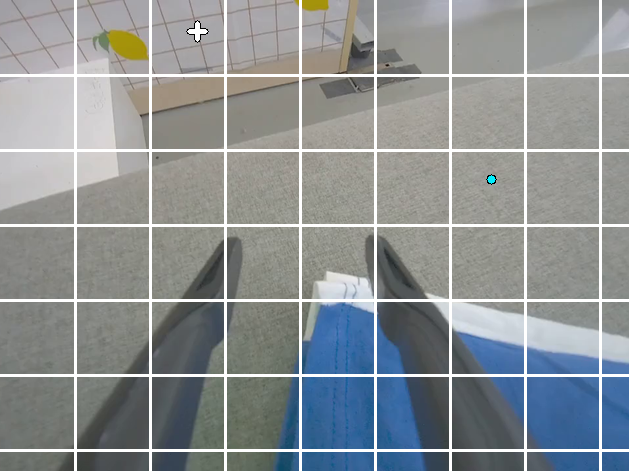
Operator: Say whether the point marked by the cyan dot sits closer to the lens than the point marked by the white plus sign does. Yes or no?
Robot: Yes.
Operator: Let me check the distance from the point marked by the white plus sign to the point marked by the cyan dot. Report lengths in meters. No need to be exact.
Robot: 0.57
